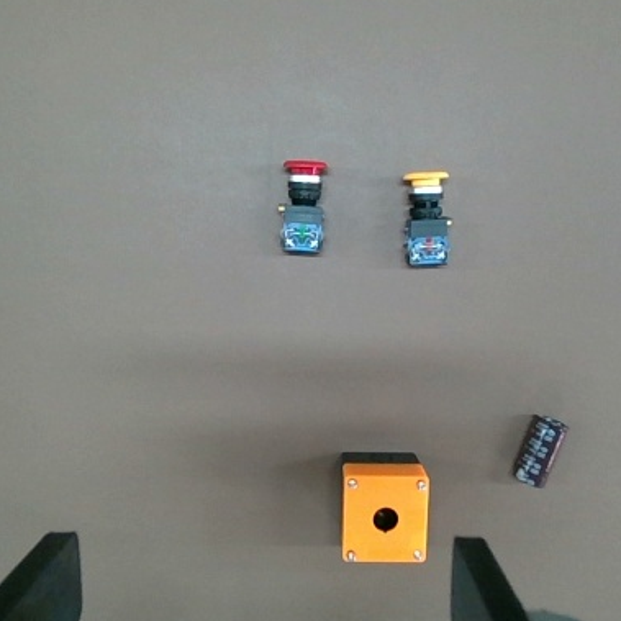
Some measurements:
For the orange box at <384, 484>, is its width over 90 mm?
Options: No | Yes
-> No
